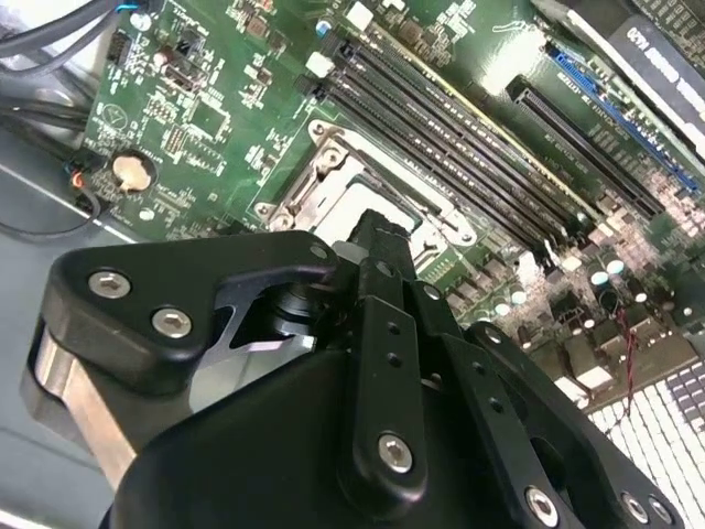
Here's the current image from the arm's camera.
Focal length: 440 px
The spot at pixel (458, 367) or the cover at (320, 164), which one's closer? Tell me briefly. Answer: the spot at pixel (458, 367)
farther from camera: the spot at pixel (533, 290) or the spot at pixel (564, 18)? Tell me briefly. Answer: That's the spot at pixel (533, 290).
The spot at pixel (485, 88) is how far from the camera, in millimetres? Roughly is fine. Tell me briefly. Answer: About 185 mm from the camera.
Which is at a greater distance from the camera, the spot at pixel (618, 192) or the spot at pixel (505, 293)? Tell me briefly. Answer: The spot at pixel (505, 293) is further away.
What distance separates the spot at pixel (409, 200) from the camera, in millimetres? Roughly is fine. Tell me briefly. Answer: 217 mm.
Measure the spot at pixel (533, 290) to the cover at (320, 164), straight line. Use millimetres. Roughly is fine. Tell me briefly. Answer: I'd say 137 mm.
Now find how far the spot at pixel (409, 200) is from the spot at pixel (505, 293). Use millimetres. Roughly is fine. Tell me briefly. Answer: They're about 82 mm apart.
